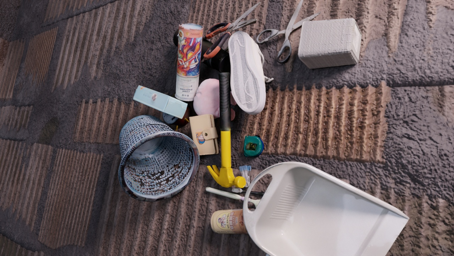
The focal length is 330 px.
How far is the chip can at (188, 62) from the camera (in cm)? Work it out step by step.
Edges: (190, 23), (184, 101)
Real size across the view ~ 22.8 cm
Size in the image = sqrt((190 - 184)**2 + (101 - 23)**2) = 78 px
Distance from the camera = focal length * real size / size in the image = 330 * 22.8 / 78 = 96.5 cm
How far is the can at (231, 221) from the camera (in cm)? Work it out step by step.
Edges: (210, 221), (243, 221)
Real size across the view ~ 8.3 cm
Size in the image = 243 - 210 = 33 px
Distance from the camera = focal length * real size / size in the image = 330 * 8.3 / 33 = 83.0 cm
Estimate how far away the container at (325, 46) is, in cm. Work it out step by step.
Edges: (299, 43), (360, 43)
Real size across the view ~ 14.0 cm
Size in the image = 360 - 299 = 61 px
Distance from the camera = focal length * real size / size in the image = 330 * 14.0 / 61 = 75.7 cm
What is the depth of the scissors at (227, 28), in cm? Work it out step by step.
Edges: (260, 2), (203, 61)
Real size across the view ~ 22.2 cm
Size in the image = sqrt((260 - 203)**2 + (61 - 2)**2) = 82 px
Distance from the camera = focal length * real size / size in the image = 330 * 22.2 / 82 = 89.3 cm
